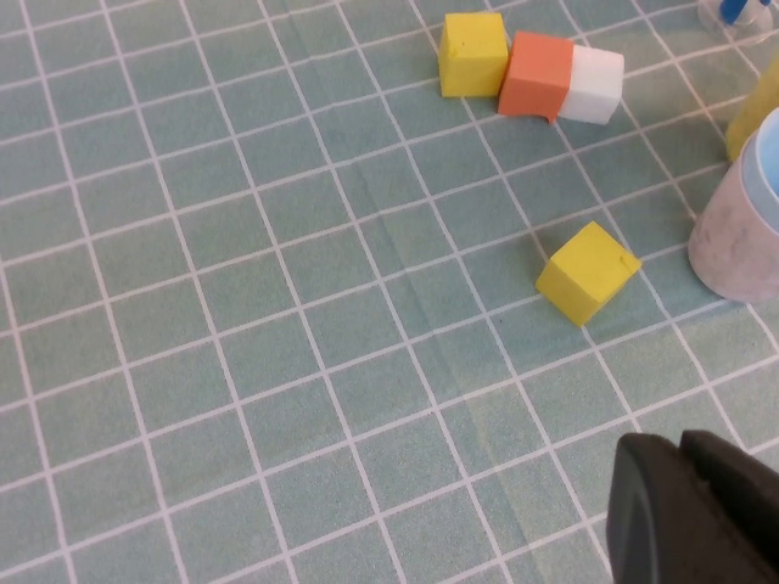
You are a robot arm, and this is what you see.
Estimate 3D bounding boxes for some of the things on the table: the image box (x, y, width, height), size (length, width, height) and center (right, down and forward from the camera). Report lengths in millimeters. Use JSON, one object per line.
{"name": "yellow object", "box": [536, 221, 105, 105], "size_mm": [38, 36, 37], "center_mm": [106, -6, 403]}
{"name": "orange cube", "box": [498, 32, 75, 91], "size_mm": [38, 36, 41], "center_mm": [88, -128, 457]}
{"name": "yellow cube", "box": [438, 13, 71, 84], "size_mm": [39, 36, 40], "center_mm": [49, -143, 463]}
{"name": "white cube", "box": [559, 45, 65, 79], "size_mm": [35, 31, 33], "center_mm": [123, -124, 461]}

